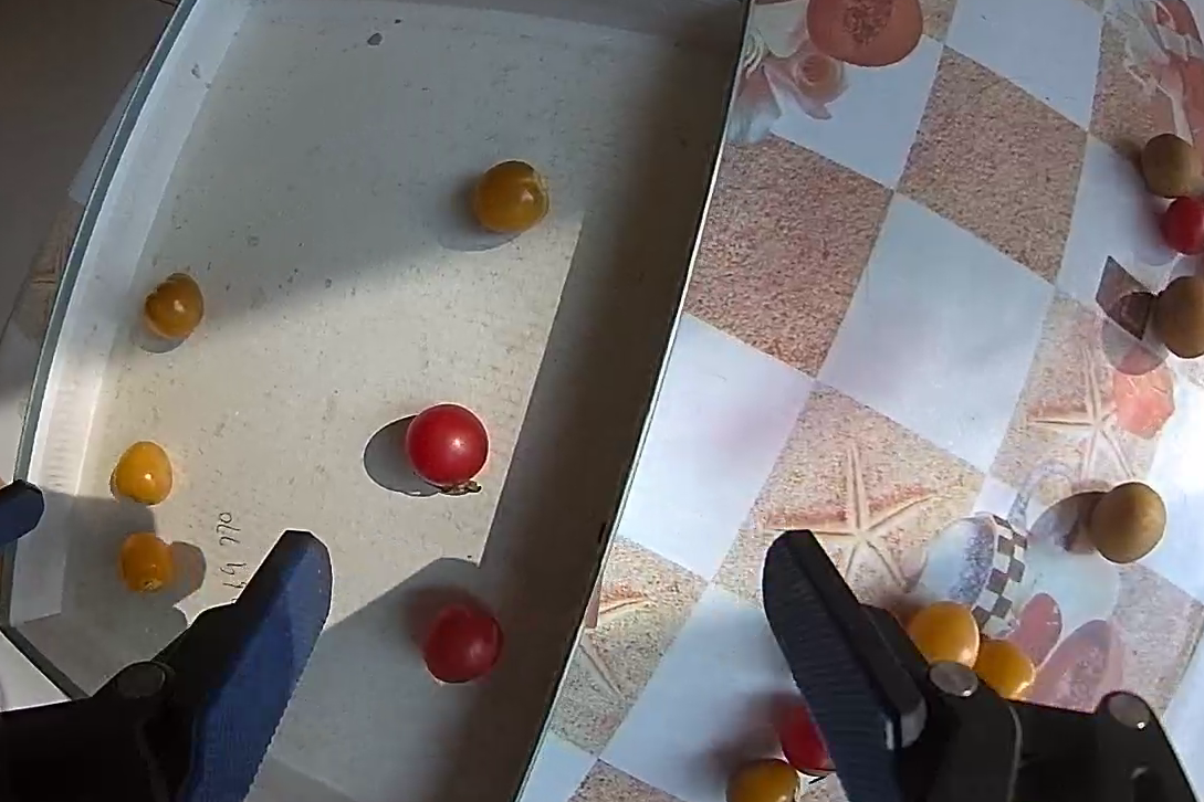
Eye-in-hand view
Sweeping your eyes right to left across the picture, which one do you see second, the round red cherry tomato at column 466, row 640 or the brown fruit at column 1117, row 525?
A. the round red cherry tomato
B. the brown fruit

A

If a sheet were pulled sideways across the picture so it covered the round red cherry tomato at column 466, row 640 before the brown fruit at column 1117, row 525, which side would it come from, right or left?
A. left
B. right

A

